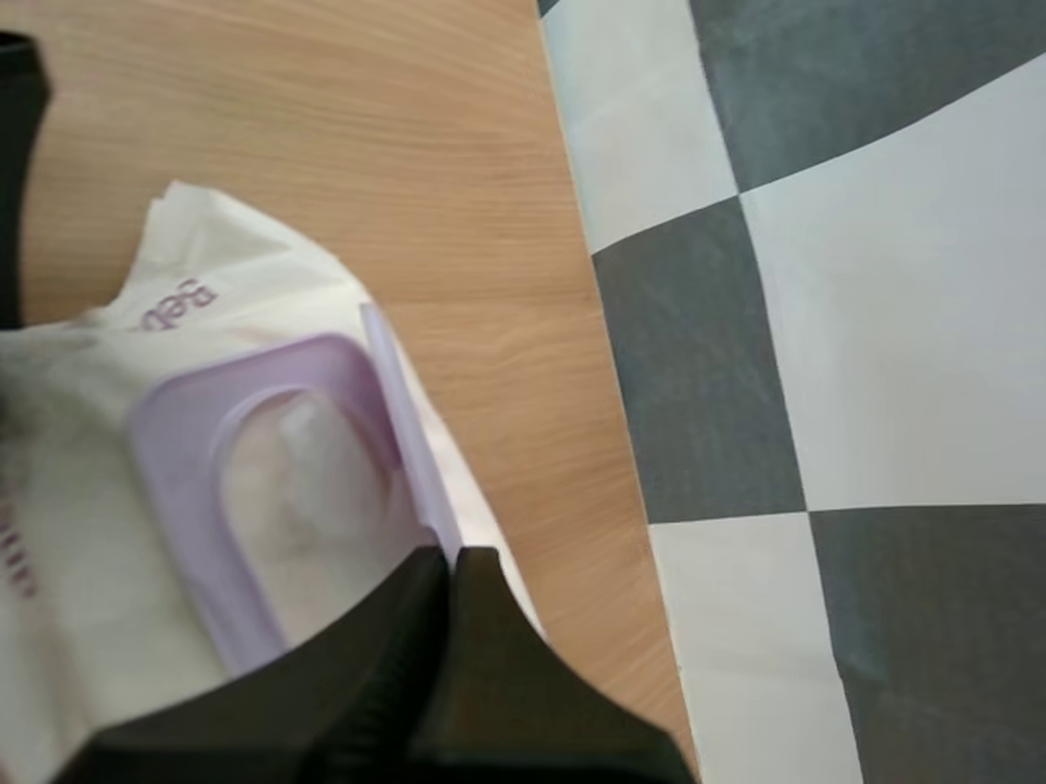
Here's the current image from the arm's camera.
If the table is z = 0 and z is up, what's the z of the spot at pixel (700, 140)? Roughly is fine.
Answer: Its height is 8 centimeters.
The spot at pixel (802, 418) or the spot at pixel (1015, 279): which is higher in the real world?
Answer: The spot at pixel (1015, 279) is higher.
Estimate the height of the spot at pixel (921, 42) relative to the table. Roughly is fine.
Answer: Its height is 17 centimeters.
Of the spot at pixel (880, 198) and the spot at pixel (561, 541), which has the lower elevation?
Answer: The spot at pixel (561, 541) is lower.
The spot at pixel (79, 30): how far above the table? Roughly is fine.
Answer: It's 0 centimeters up.
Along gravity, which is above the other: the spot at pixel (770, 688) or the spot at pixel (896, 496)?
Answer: The spot at pixel (896, 496) is higher.
